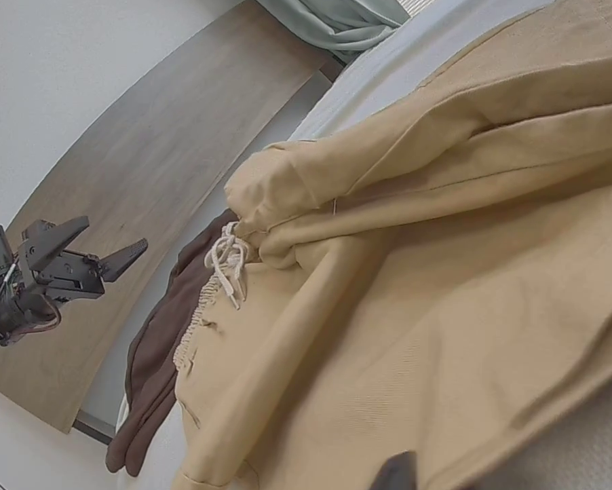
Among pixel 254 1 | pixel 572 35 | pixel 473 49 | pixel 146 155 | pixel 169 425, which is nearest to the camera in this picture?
pixel 572 35

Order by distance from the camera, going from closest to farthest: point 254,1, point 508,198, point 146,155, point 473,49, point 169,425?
point 508,198
point 473,49
point 169,425
point 146,155
point 254,1

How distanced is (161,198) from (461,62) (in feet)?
2.948

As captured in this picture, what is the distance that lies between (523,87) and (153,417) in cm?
48.8

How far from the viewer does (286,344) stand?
0.164 m

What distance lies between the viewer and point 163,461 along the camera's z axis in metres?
0.328

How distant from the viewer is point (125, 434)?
1.407 ft

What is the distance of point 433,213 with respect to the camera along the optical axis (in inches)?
5.13

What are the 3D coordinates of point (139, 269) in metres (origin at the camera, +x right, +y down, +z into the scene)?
(-0.438, 0.058, 0.926)

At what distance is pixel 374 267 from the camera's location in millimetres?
170

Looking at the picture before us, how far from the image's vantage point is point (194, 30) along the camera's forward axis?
113.5 cm

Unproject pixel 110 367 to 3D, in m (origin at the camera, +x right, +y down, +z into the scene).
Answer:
(-0.515, 0.295, 0.865)

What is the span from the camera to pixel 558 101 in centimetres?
8.7

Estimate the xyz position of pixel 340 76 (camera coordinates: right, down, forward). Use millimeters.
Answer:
(100, -625, 1260)

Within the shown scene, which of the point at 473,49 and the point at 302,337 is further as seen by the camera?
the point at 473,49

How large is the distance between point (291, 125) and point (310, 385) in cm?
115.7

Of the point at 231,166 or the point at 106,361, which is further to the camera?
the point at 231,166

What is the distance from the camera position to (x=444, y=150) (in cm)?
11.8

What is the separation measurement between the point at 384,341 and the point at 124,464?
1.540 feet

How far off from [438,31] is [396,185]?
0.457 m

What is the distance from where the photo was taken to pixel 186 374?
0.341 m

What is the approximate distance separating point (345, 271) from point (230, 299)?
0.215 metres

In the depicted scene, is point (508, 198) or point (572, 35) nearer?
point (508, 198)
